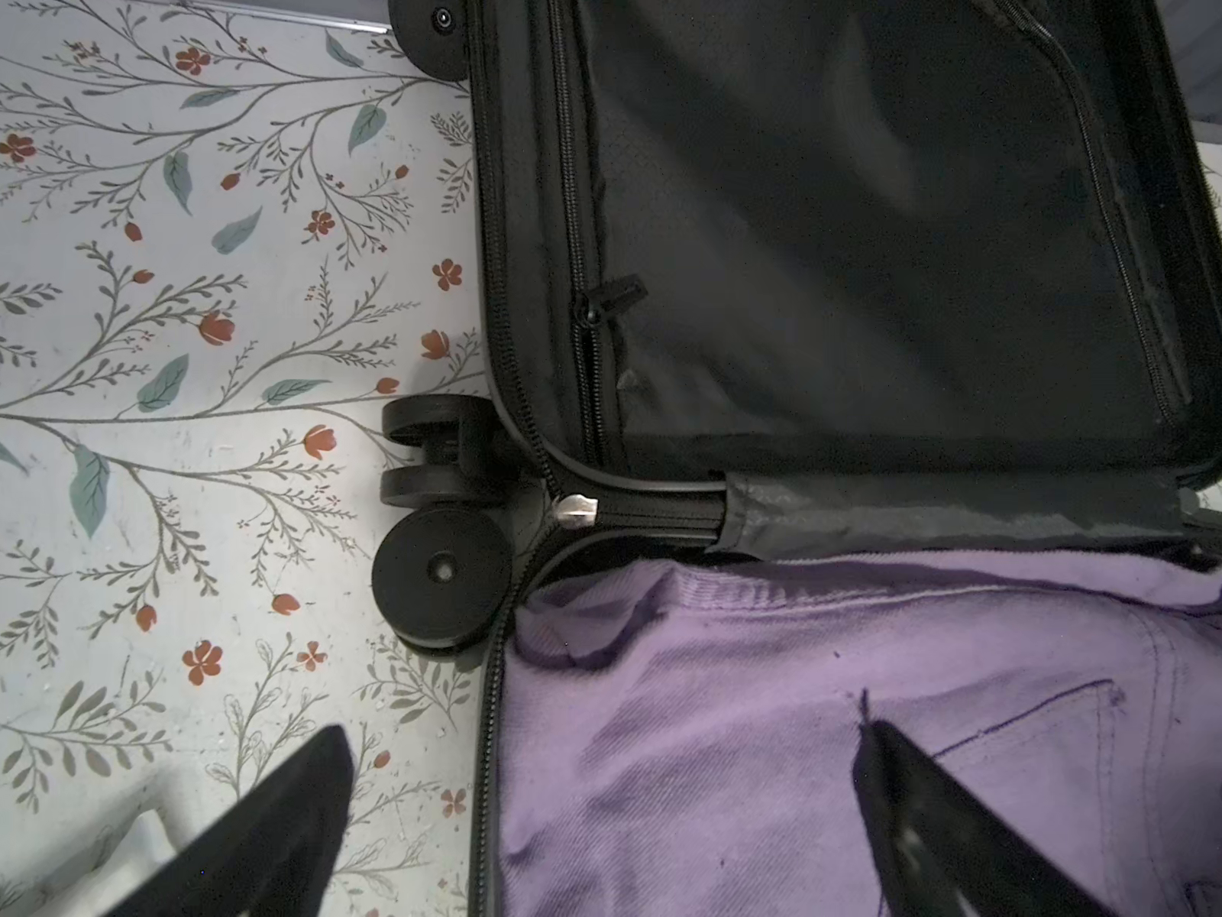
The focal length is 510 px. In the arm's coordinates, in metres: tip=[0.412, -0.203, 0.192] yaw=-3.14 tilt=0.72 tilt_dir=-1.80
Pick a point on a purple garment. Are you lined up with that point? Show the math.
Purple garment: pixel (1119, 704)
Spot straight below the gripper: (557, 691)
Gap right in the picture: about 0.237 m
Gap up in the picture: about -0.017 m
Picture right, in the arm's axes = (cos(yaw), sin(yaw)) = (cos(-3.14), sin(-3.14)) = (-1.000, -0.002)
Picture up, in the arm's axes = (-sin(yaw), cos(yaw)) = (0.002, -1.000)
Move = gap right * picture right + gap up * picture up = 0.237 * (-1.000, -0.002) + (-0.017) * (0.002, -1.000) = (-0.237, 0.017) m
Target = tip + move = (0.412, -0.203) + (-0.237, 0.017) = (0.175, -0.186) m
Distance to move = sqrt((-0.237)^2 + 0.017^2) = 0.238 m
Lined up (within 0.02 m)? 0.238 >= 0.02, so no
